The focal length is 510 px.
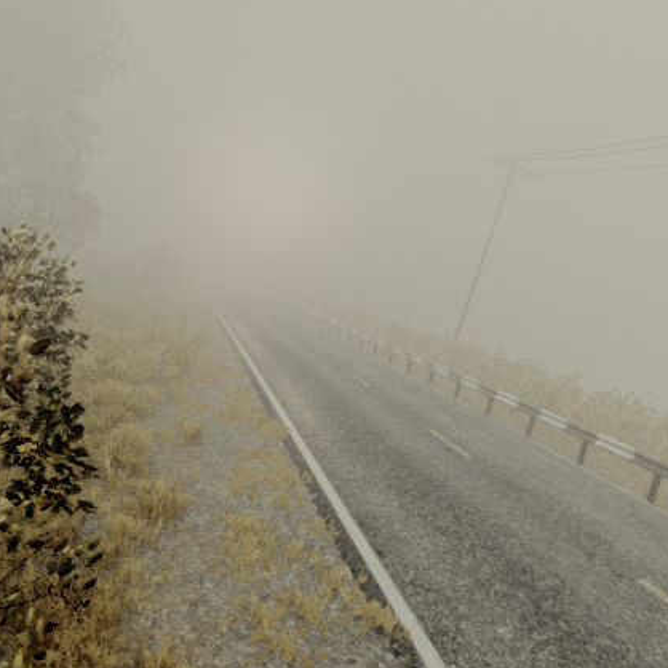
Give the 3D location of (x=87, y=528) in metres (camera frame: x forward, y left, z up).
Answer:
(5.34, 2.70, -2.13)

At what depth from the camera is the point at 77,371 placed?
32.9ft

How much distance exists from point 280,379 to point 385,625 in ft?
33.1

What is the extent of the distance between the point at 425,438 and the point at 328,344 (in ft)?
46.3

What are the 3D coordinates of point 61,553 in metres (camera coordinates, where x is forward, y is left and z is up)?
(3.19, 1.79, -1.45)

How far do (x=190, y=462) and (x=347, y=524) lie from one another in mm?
2700

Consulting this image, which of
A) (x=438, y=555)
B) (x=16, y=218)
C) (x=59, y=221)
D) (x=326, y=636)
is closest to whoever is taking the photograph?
(x=326, y=636)

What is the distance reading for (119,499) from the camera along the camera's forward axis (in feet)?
19.5

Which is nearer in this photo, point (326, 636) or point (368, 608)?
point (326, 636)

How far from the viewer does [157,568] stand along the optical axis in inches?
194

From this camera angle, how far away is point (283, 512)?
6.80 m

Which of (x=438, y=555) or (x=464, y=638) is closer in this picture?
(x=464, y=638)

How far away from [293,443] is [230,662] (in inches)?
214

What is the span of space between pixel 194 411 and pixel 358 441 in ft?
11.2

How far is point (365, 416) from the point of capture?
12.1 m

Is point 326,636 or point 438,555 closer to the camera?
point 326,636

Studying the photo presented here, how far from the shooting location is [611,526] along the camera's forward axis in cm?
850

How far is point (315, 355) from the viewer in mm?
20222

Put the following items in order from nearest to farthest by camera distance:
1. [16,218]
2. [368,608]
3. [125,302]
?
[368,608] → [125,302] → [16,218]

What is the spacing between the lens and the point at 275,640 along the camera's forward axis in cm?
413

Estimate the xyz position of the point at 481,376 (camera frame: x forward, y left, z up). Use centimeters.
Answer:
(2189, -614, -183)

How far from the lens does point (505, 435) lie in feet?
45.5
